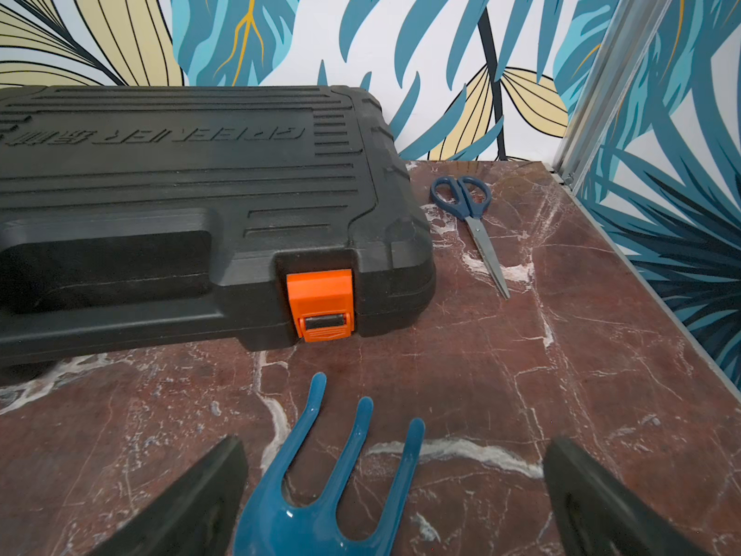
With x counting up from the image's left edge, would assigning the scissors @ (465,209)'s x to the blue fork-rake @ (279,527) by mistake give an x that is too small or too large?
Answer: too large
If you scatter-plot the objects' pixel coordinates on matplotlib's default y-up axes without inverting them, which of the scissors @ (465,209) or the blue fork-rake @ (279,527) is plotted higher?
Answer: the blue fork-rake
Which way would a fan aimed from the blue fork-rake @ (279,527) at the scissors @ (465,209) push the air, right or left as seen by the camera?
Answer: right
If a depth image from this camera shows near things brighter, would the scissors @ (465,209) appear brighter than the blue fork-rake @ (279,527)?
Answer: no
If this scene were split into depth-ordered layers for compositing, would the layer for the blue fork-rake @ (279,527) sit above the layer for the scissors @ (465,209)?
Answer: yes
